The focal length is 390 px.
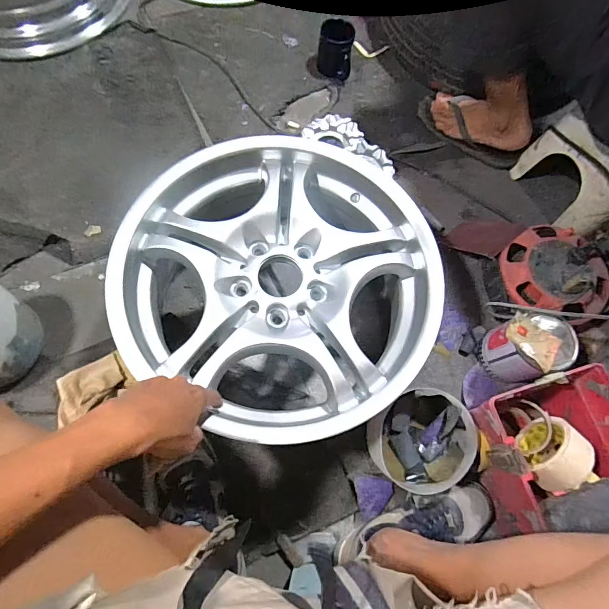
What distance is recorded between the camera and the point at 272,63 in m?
0.95

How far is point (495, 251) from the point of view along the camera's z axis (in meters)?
0.74

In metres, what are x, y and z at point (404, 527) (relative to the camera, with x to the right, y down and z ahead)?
(0.142, 0.316, 0.558)

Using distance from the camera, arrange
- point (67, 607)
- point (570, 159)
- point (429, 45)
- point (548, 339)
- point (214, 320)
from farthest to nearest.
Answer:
point (429, 45), point (570, 159), point (548, 339), point (214, 320), point (67, 607)

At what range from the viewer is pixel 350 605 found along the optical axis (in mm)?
362

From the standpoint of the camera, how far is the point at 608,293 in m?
0.71

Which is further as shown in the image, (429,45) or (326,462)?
(429,45)

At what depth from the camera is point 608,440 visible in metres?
0.60

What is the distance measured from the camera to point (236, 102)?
0.90 meters

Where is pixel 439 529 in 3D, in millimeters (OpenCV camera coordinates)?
(201, 336, 587)

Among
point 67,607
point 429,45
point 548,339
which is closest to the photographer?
point 67,607

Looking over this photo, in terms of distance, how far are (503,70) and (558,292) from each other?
0.42 metres

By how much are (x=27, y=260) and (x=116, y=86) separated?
0.45 m

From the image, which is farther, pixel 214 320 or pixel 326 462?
pixel 326 462

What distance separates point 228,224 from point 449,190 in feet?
1.72

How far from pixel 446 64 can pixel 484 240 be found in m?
0.40

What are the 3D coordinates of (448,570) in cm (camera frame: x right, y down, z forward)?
(17.2, 31.8, 47.1)

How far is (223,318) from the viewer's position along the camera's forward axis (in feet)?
1.77

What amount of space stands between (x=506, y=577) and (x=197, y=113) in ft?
3.19

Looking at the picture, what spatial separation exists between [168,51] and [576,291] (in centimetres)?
100.1

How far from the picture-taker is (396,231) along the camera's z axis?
60.6 centimetres

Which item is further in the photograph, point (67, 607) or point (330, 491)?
point (330, 491)

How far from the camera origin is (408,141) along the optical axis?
2.958 ft
